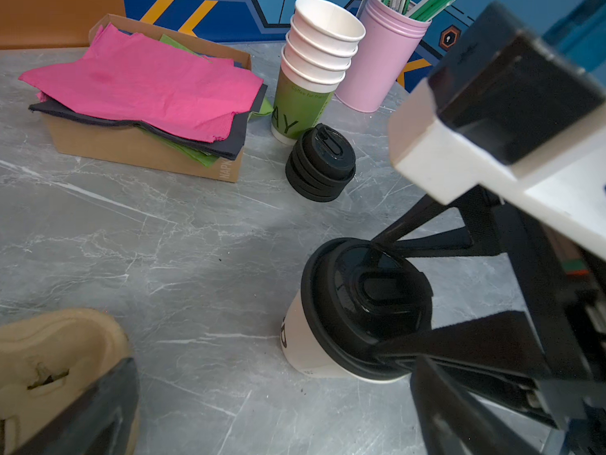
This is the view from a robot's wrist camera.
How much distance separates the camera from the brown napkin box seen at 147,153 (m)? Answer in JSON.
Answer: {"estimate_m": 0.294}
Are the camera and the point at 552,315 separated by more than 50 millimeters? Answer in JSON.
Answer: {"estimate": true}
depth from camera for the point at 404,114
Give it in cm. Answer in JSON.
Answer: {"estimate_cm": 10.3}
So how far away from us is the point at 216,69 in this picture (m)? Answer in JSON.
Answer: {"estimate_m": 0.374}
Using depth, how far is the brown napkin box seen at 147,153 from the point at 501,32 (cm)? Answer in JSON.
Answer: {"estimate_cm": 31.8}
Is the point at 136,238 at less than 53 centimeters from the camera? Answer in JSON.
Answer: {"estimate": true}
